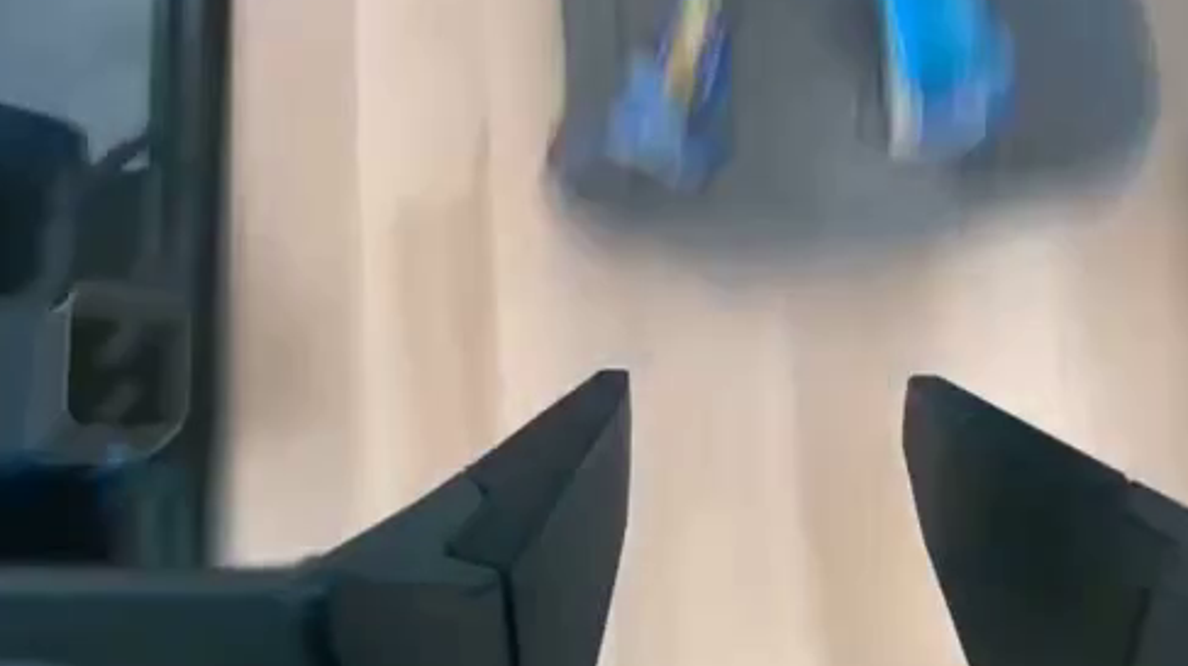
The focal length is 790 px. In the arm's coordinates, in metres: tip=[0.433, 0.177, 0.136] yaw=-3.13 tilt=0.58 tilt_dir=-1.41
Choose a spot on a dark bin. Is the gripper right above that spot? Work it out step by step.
Dark bin: at (840, 40)
Going straight down, the gripper lands at: (769, 438)
Gap right in the image ≈ 0.025 m
Gap up in the image ≈ 0.128 m
Image right, in the arm's axes = (cos(yaw), sin(yaw)) = (cos(-3.13), sin(-3.13)) = (-1.000, -0.012)
Image up, in the arm's axes = (-sin(yaw), cos(yaw)) = (0.012, -1.000)
Move = gap right * image right + gap up * image up = 0.025 * (-1.000, -0.012) + 0.128 * (0.012, -1.000) = (-0.023, -0.128) m
New position = tip + move = (0.433, 0.177) + (-0.023, -0.128) = (0.410, 0.049) m
Distance to move = sqrt((-0.023)^2 + (-0.128)^2) = 0.130 m
Lined up (within 0.02 m)? 0.130 >= 0.02, so no
